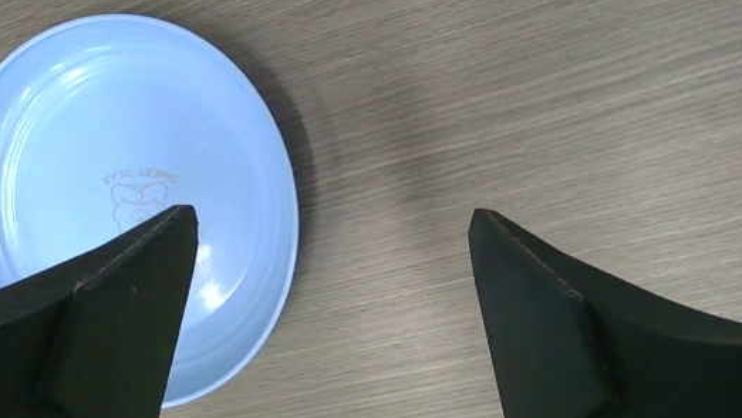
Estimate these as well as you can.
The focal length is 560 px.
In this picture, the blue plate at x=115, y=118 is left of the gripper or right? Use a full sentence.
Measured against the claw, the blue plate lies left.
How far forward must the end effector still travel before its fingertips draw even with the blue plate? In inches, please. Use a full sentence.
Only counting the approach direction, the blue plate is forward of the fingertip plane by 4.8 inches.
